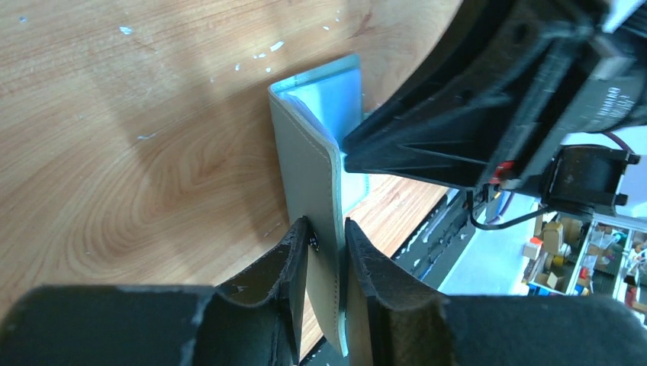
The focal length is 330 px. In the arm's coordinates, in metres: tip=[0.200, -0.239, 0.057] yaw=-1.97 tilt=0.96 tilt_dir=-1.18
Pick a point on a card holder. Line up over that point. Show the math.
Card holder: at (315, 98)
Where the gripper would land: (260, 199)
Error right in the image: about 0.037 m
Error up in the image: about 0.055 m
Image right, in the arm's axes = (cos(yaw), sin(yaw)) = (cos(-1.97), sin(-1.97)) = (-0.389, -0.921)
Image up, in the arm's axes = (-sin(yaw), cos(yaw)) = (0.921, -0.389)
Move = error right * image right + error up * image up = 0.037 * (-0.389, -0.921) + 0.055 * (0.921, -0.389) = (0.036, -0.055) m
Goal = tip + move = (0.200, -0.239) + (0.036, -0.055) = (0.236, -0.294) m
Distance to move = sqrt(0.036^2 + (-0.055)^2) = 0.066 m
Lined up to begin with (within 0.02 m)? 0.066 >= 0.02, so no
